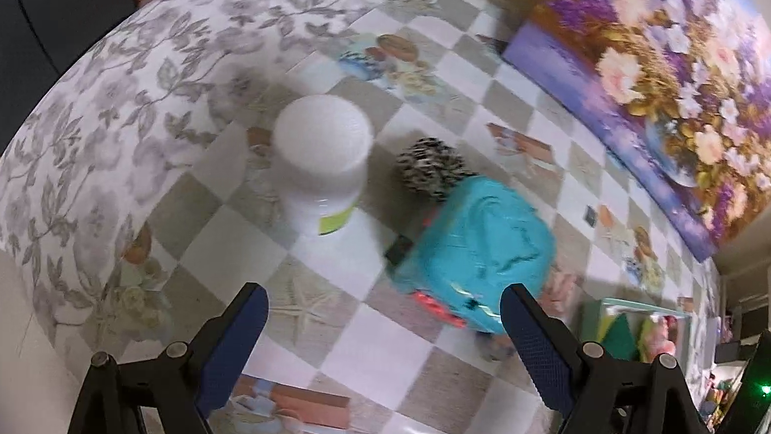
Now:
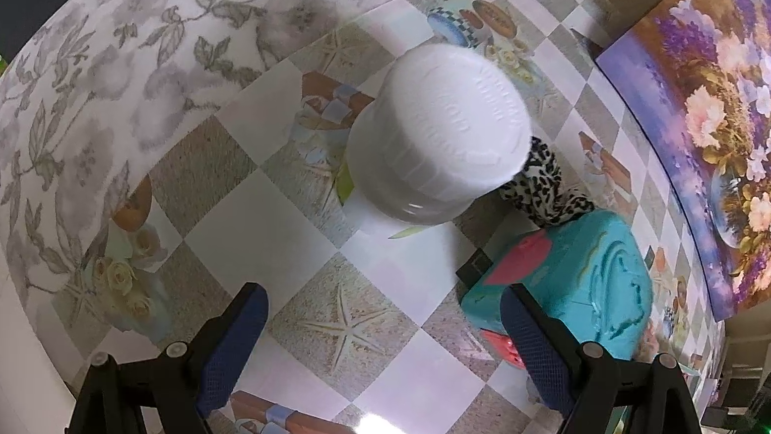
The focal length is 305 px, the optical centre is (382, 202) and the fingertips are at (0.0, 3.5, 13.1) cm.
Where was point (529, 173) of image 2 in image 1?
[417, 165]
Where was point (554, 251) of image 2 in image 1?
[439, 217]
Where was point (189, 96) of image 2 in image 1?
[167, 159]
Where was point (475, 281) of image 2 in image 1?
[400, 259]
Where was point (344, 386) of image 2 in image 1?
[310, 356]
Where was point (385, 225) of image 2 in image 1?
[316, 226]
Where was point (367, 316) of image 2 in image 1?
[317, 297]
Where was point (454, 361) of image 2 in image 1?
[398, 327]
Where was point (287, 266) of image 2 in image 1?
[253, 269]
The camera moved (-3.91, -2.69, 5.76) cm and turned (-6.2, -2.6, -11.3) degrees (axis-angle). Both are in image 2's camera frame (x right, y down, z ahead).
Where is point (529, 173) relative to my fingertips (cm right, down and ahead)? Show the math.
In image 1: (417, 165)
Lens distortion: too large to triangulate
Depth: about 15.3 cm
Right of the camera: about 8.1 cm
Down from the camera: about -1.6 cm
From the fingertips = (right, down, depth) - fingertips = (8.1, -1.6, 15.3) - (0.0, 3.5, 13.1) = (8.1, -5.1, 2.2) cm
If I closed now, would that point be between the fingertips? no
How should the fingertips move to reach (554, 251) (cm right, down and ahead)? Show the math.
In image 1: (439, 217)
Lens distortion: too large to triangulate
Depth: about 12.7 cm
Right of the camera: about 8.2 cm
Down from the camera: about 2.3 cm
From the fingertips = (right, down, depth) - fingertips = (8.2, 2.3, 12.7) - (0.0, 3.5, 13.1) = (8.2, -1.2, -0.4) cm
If I closed now, would that point be between the fingertips? no
